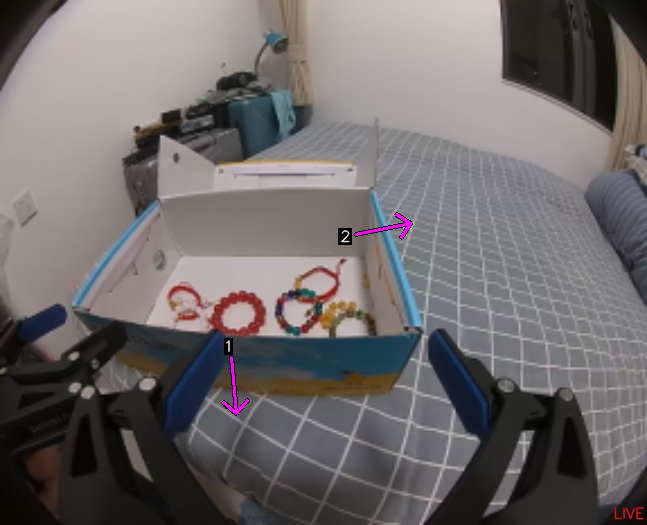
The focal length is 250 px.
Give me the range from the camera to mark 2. 49.7 centimetres
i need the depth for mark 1 20.2 centimetres
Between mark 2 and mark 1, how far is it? 45.7 centimetres
